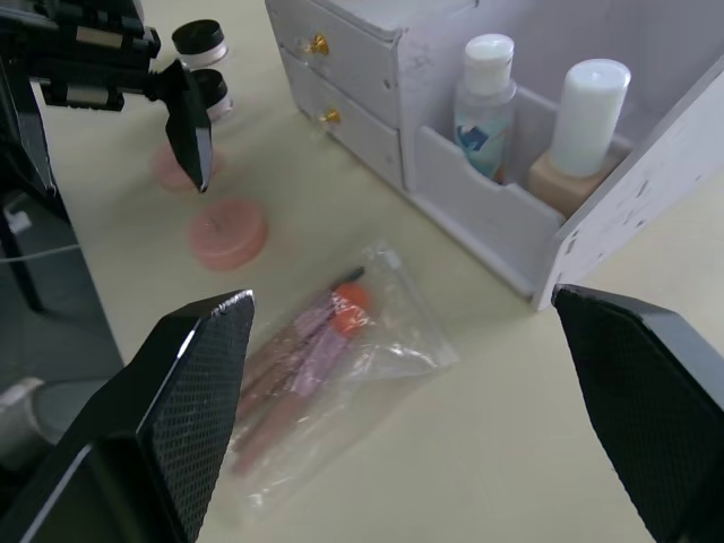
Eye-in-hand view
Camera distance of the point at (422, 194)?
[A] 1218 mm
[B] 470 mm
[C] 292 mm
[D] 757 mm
C
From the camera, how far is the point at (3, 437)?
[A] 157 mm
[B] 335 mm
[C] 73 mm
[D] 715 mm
B
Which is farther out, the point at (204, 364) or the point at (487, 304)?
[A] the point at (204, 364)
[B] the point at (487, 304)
B
